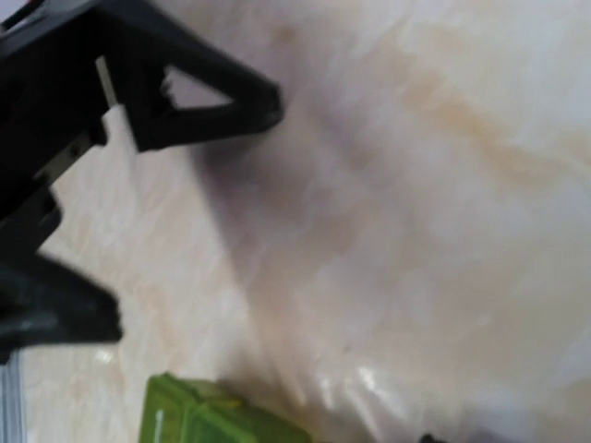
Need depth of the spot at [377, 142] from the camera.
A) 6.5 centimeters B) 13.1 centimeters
B

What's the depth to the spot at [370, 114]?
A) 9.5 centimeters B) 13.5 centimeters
B

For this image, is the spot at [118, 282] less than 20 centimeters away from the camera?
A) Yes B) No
B

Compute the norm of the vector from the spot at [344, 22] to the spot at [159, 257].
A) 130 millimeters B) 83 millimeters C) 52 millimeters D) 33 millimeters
A

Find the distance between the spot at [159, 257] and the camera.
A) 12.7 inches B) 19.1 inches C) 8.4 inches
C

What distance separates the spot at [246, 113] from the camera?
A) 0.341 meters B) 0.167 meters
B

